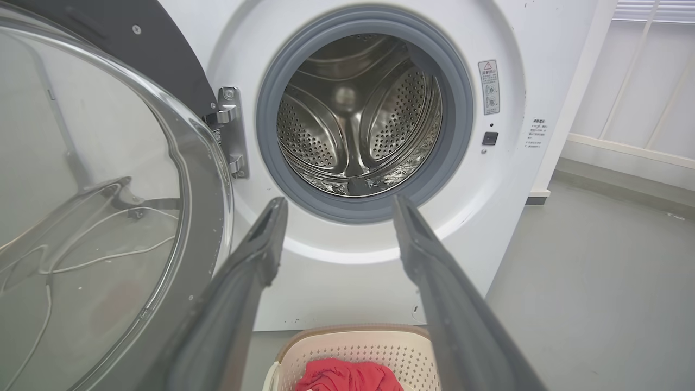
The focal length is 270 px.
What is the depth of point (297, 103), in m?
0.751
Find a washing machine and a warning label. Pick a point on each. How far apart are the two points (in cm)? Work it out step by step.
Washing machine: pixel (336, 105), depth: about 76.6 cm
Warning label: pixel (486, 65), depth: about 38.8 cm
Offset across the image: about 24.1 cm
Depth offset = 76.6 - 38.8 = 37.8 cm
Total distance = sqrt(offset across the image^2 + depth offset^2) = sqrt(24.1^2 + 37.8^2) = 44.8 cm
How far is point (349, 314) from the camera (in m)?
0.592
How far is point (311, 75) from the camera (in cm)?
71.4
